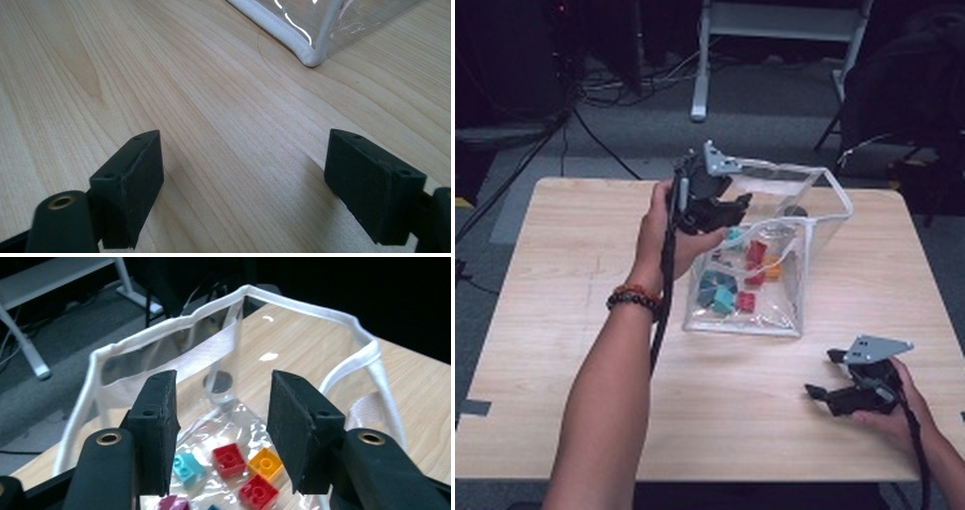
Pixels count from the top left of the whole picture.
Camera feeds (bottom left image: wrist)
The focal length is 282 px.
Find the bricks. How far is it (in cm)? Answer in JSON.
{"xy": [230, 460], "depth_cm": 33.1}
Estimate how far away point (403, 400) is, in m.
0.381
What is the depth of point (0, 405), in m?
1.413
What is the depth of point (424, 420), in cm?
35.9
